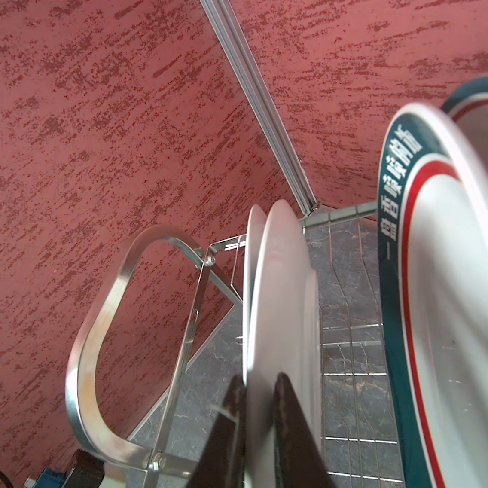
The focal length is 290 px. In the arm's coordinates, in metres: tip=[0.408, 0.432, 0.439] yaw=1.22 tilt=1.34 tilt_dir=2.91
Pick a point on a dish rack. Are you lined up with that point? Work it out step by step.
Dish rack: at (359, 449)
Spot straight below the gripper: (252, 394)
Gap right in the picture ~ -0.043 m (measured in the arm's xy plane; from this camera angle, the point appears right of the landing spot)
Gap up in the picture ~ 0.074 m (measured in the arm's xy plane; from this camera angle, the point appears below the landing spot)
Picture right, in the arm's axes = (cos(yaw), sin(yaw)) = (cos(1.22), sin(1.22)) = (0.344, 0.939)
Picture up, in the arm's axes = (-sin(yaw), cos(yaw)) = (-0.939, 0.344)
Move = gap right * picture right + gap up * picture up = -0.043 * (0.344, 0.939) + 0.074 * (-0.939, 0.344) = (-0.084, -0.015) m
New position = tip + move = (0.408, 0.432) + (-0.084, -0.015) = (0.324, 0.417) m
Length of the move = sqrt((-0.084)**2 + (-0.015)**2) = 0.085 m
Lined up (within 0.02 m)? 0.085 >= 0.02, so no
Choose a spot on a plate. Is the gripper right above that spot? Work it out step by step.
Plate: at (437, 226)
Spot straight below the gripper: (252, 394)
Gap right in the picture ~ 0.086 m
Gap up in the picture ~ 0.074 m
Picture right, in the arm's axes = (cos(yaw), sin(yaw)) = (cos(1.22), sin(1.22)) = (0.344, 0.939)
Picture up, in the arm's axes = (-sin(yaw), cos(yaw)) = (-0.939, 0.344)
Move = gap right * picture right + gap up * picture up = 0.086 * (0.344, 0.939) + 0.074 * (-0.939, 0.344) = (-0.040, 0.106) m
New position = tip + move = (0.408, 0.432) + (-0.040, 0.106) = (0.368, 0.538) m
Length of the move = sqrt((-0.040)**2 + 0.106**2) = 0.113 m
Lined up (within 0.02 m)? 0.113 >= 0.02, so no
